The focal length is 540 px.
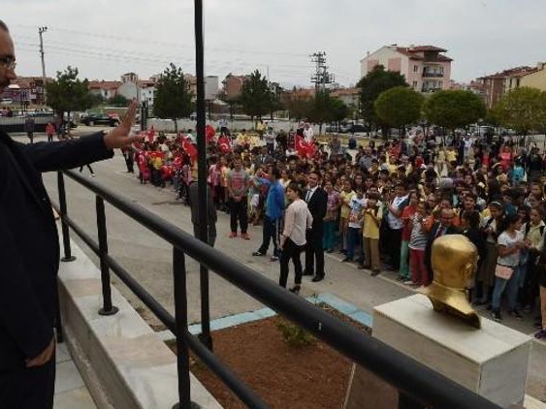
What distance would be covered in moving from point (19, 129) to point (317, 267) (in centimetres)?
3852

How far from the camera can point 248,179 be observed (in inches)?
509

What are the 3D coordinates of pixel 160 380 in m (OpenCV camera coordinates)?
(-0.49, 0.77, 2.33)

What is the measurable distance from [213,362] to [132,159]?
21757 millimetres

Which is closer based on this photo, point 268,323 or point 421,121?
point 268,323

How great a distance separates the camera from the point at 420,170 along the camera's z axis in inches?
622

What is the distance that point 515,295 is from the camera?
7.97m

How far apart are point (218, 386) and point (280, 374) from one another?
78 cm

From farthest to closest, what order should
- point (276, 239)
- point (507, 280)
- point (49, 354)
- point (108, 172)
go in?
point (108, 172), point (276, 239), point (507, 280), point (49, 354)

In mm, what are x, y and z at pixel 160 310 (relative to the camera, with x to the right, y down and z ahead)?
(-445, 420, 2115)

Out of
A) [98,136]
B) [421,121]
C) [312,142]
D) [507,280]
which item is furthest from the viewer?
[421,121]

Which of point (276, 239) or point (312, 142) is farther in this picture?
point (312, 142)

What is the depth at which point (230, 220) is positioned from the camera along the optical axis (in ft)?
44.4

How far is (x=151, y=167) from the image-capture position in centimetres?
1956

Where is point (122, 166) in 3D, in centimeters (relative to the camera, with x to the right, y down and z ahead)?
(-704, -179, 2498)

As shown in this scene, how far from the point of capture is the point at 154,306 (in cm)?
218

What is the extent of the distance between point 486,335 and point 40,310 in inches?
72.0

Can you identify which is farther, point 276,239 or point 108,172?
point 108,172

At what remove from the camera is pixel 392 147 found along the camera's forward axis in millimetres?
23531

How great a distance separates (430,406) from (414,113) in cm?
4652

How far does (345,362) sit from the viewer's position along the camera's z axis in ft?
17.6

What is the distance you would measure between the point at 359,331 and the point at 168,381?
58.7 inches

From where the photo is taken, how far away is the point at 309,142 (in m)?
18.7
